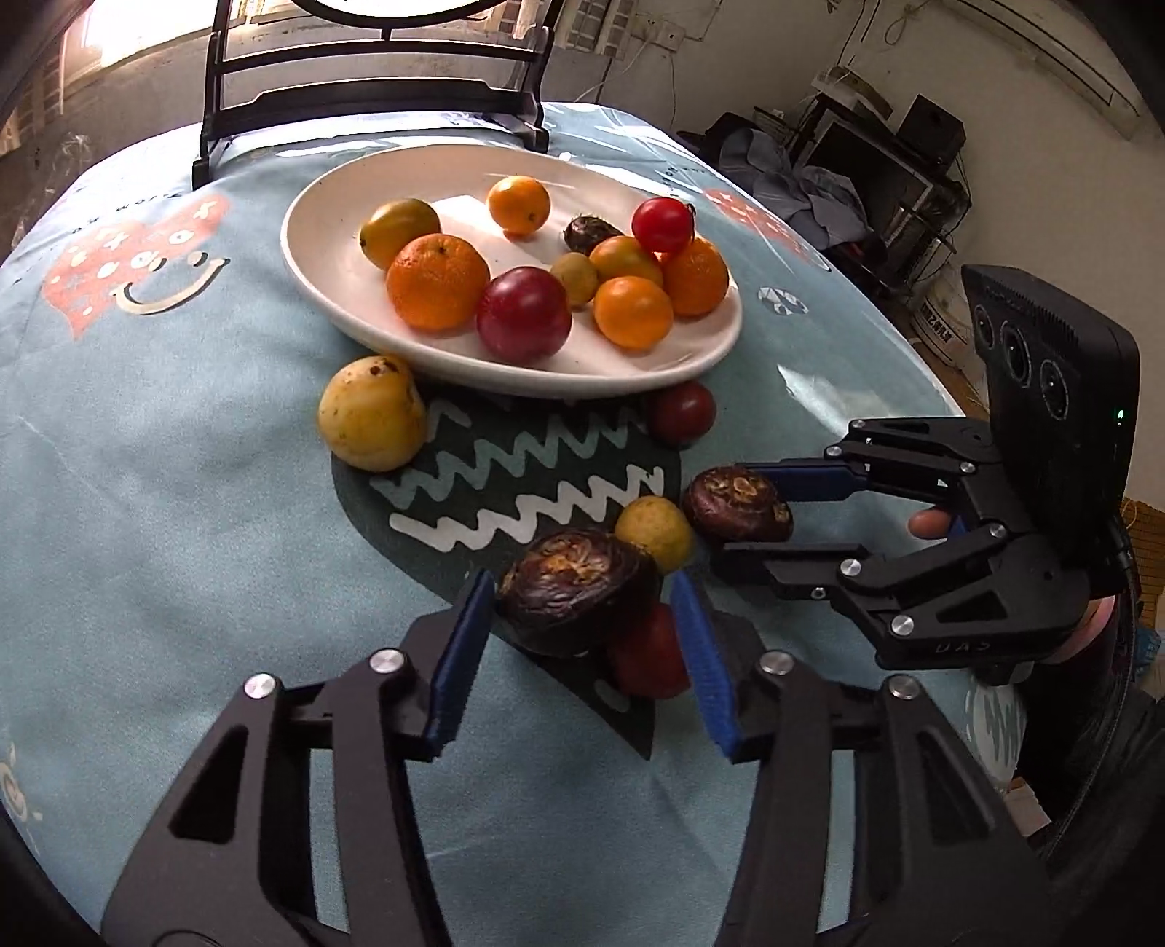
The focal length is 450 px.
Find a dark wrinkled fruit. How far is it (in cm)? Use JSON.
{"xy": [580, 586], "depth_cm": 11.1}
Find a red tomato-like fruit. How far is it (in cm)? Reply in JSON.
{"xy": [523, 310], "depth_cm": 15.9}
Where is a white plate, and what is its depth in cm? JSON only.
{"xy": [455, 179], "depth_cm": 26.4}
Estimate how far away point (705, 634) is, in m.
0.089
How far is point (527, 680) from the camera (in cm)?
12.4
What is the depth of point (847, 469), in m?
0.159
